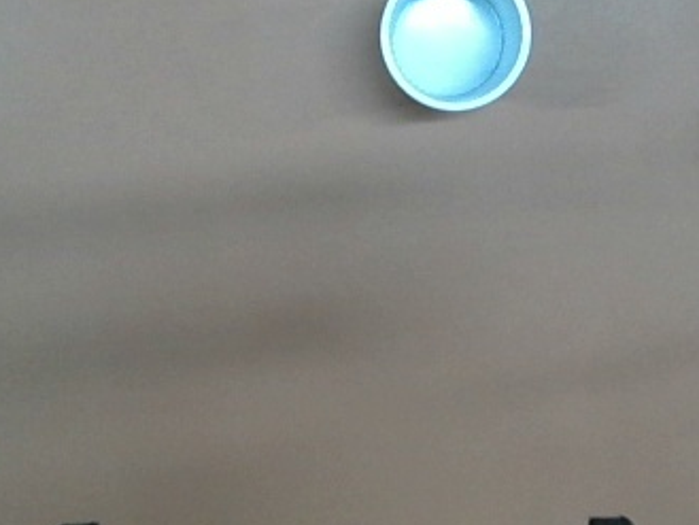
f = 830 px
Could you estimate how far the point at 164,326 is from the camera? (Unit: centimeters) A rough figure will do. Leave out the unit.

65

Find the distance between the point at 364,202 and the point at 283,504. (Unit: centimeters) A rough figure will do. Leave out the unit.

26

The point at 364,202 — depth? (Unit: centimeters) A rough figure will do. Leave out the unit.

61

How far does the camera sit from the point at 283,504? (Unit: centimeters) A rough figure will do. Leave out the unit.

68

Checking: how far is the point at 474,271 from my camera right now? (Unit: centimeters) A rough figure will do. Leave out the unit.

62

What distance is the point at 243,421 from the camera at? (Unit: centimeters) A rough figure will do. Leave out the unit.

66

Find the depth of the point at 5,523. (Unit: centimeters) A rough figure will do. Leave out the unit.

70

